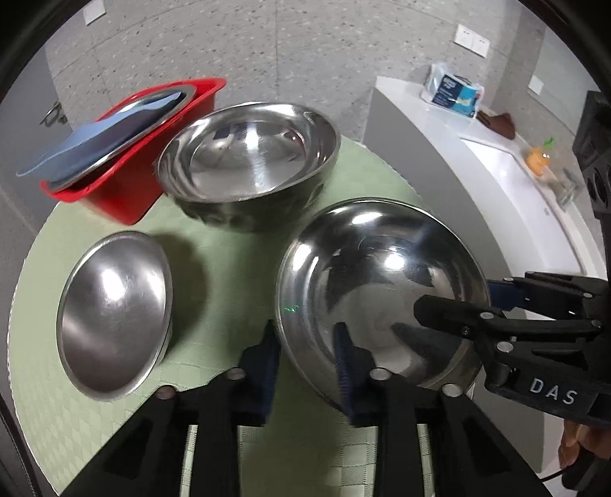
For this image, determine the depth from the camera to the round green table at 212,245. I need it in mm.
Roughly 202 mm from the viewpoint.

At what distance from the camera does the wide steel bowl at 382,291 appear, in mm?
Somewhere near 154 mm.

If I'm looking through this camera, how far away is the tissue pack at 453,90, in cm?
60.9 cm, roughly.

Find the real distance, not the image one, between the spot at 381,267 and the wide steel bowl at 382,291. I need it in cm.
roughly 1.7 cm

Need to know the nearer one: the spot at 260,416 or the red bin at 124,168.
The spot at 260,416 is nearer the lens.

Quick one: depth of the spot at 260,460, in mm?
104 mm from the camera.

